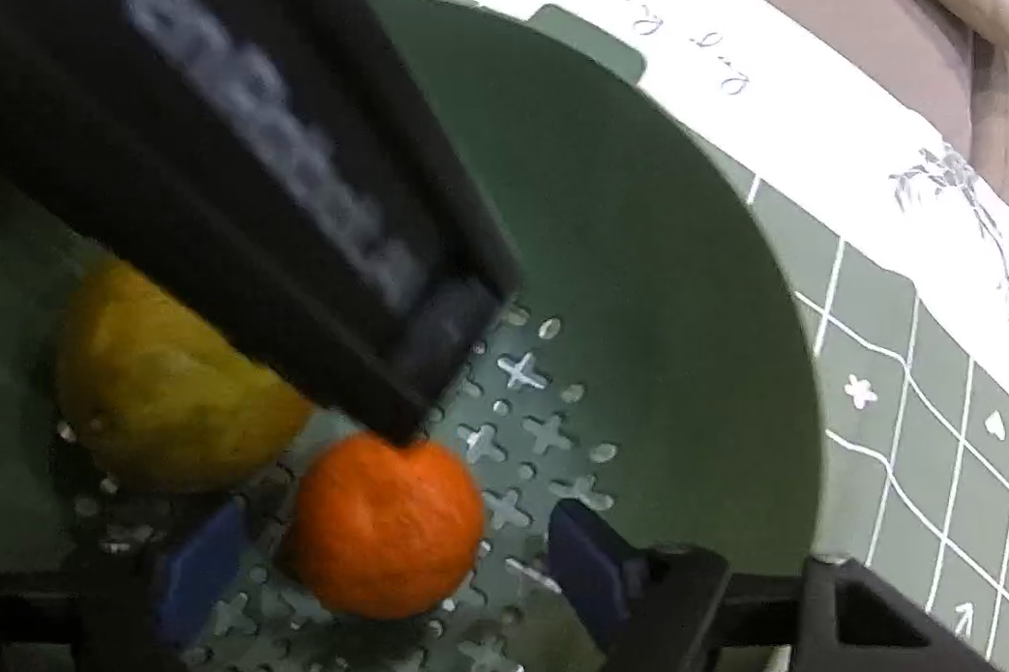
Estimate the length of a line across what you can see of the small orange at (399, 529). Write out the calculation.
Actual size ~ 3.7 cm
Opposite edges: (296, 507), (478, 547)
Apparent size = sqrt((478 - 296)**2 + (547 - 507)**2) = 186 px
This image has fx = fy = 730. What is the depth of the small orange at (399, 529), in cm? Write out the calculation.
Distance from the camera = focal length * actual size / apparent size = 730 * 3.7 / 186 = 14.5 cm
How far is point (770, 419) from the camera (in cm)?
14.8
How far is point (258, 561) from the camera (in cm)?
18.2
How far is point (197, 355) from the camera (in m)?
0.14
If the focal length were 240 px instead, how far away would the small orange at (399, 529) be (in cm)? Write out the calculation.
Distance from the camera = focal length * actual size / apparent size = 240 * 3.7 / 186 = 4.8 cm
